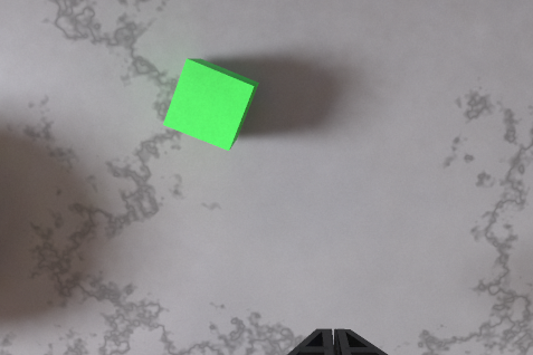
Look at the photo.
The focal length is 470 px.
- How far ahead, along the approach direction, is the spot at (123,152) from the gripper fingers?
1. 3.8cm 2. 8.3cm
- 1
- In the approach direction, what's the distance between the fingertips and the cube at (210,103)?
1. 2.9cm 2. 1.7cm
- 2
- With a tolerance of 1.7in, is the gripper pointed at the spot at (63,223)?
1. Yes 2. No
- 2
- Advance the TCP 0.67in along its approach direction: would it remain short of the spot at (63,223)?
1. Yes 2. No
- 1
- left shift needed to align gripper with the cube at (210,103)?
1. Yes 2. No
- 1
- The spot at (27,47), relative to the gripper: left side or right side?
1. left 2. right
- 1
